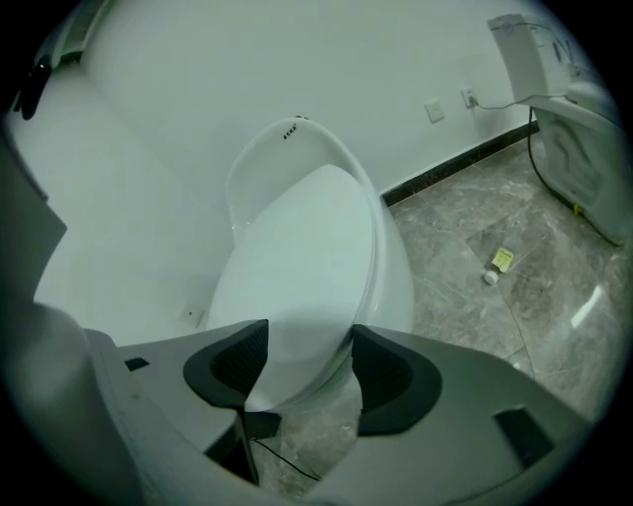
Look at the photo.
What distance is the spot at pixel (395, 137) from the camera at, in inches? I'd say 19.6 in.
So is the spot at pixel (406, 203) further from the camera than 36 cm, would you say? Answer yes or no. Yes
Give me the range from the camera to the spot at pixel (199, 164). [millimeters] 590 mm from the camera.
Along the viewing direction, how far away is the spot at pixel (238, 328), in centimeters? Approximately 7.1 cm.
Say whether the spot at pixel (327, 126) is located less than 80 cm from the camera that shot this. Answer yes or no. Yes
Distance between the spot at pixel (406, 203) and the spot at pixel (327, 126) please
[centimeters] 51.7 cm
